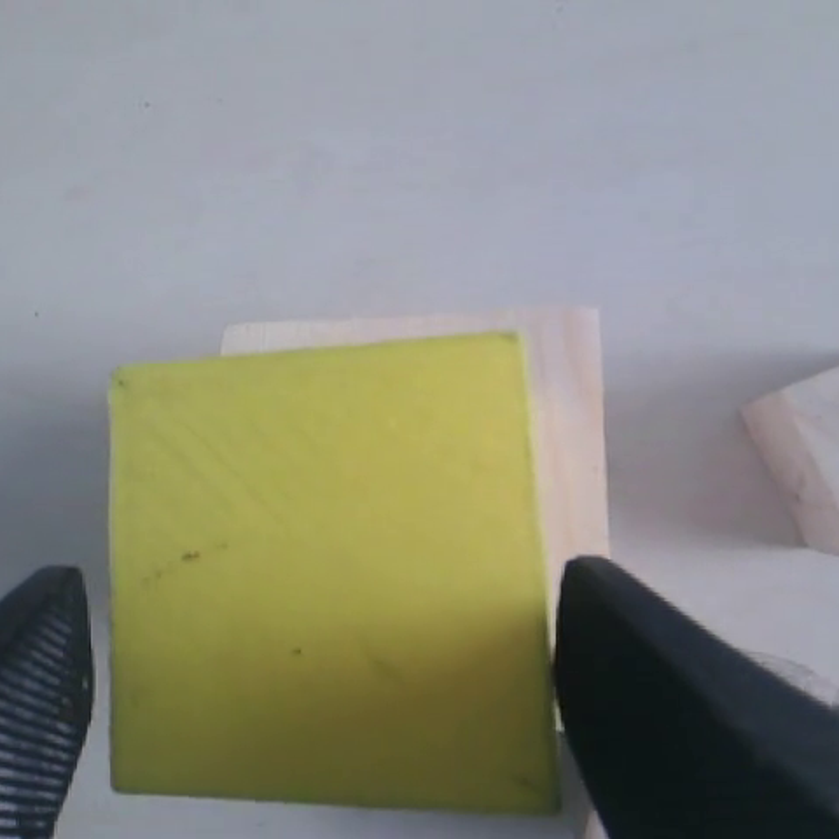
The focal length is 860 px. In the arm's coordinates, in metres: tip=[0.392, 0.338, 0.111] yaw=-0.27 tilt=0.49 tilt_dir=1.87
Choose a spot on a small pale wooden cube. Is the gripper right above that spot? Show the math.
Small pale wooden cube: pixel (813, 427)
Where the gripper would land: (323, 626)
Offset right in the picture ≈ 0.086 m
Offset up in the picture ≈ 0.030 m
Picture right, in the arm's axes = (cos(yaw), sin(yaw)) = (cos(-0.27), sin(-0.27)) = (0.964, -0.267)
Picture up, in the arm's axes = (-sin(yaw), cos(yaw)) = (0.267, 0.964)
Move = offset right · picture right + offset up · picture up = 0.086 · (0.964, -0.267) + 0.030 · (0.267, 0.964) = (0.091, 0.006) m
New position = tip + move = (0.392, 0.338) + (0.091, 0.006) = (0.483, 0.344) m
Distance to move = √(0.091² + 0.006²) = 0.091 m
Lined up (within 0.02 m)? 0.091 ≥ 0.02, so no
